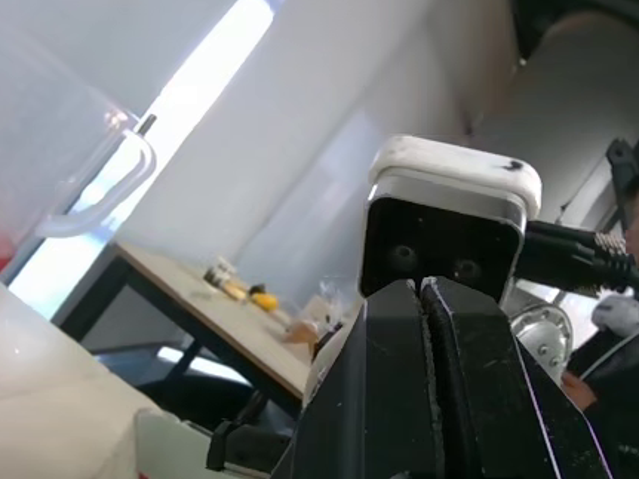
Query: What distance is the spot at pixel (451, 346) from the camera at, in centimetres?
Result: 6.8
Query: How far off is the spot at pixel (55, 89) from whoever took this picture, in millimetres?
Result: 478
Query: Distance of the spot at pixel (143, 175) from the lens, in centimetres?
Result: 56.8
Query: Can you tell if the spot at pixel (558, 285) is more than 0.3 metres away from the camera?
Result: Nope
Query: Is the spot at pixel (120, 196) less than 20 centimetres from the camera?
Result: Nope
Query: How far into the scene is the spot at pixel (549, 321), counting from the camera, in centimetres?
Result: 23.6
